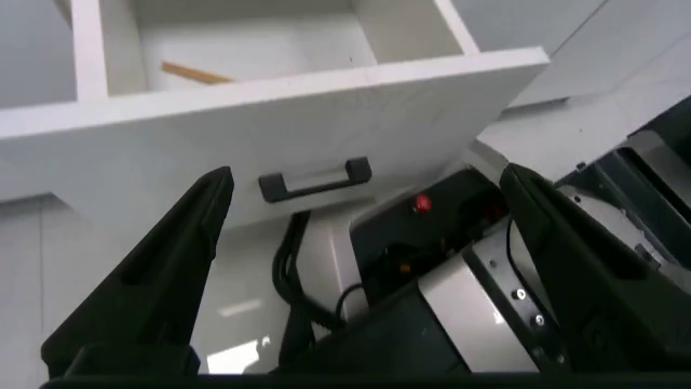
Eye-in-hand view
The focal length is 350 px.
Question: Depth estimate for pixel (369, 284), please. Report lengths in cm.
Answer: 49.5 cm

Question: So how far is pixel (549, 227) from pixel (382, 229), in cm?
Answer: 41.9 cm

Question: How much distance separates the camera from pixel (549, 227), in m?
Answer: 0.101 m

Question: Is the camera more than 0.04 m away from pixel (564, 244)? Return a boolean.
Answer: true

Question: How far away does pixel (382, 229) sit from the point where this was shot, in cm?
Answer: 51.9 cm

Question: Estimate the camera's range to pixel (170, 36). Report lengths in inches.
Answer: 16.2 in

